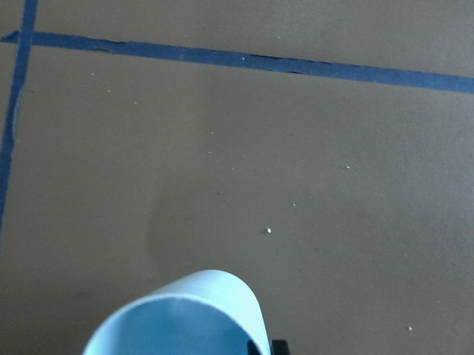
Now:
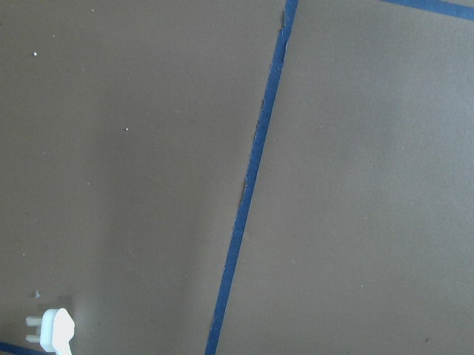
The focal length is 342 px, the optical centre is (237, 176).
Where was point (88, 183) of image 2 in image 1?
out of view
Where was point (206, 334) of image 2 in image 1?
out of view
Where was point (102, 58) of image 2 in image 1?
[364, 230]
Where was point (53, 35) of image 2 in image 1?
[292, 204]
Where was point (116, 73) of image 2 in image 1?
[386, 249]
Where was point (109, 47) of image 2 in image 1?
[373, 214]
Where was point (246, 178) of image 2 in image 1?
out of view
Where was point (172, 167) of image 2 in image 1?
out of view
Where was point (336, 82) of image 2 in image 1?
out of view
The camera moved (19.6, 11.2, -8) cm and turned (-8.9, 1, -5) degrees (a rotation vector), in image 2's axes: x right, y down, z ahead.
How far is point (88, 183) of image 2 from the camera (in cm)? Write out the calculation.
Match in image 1: out of view, so can't triangulate
Depth by eye ~ 31.9 cm
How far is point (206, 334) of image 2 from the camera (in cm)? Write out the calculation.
Match in image 1: out of view, so can't triangulate
Depth by eye ~ 32.8 cm
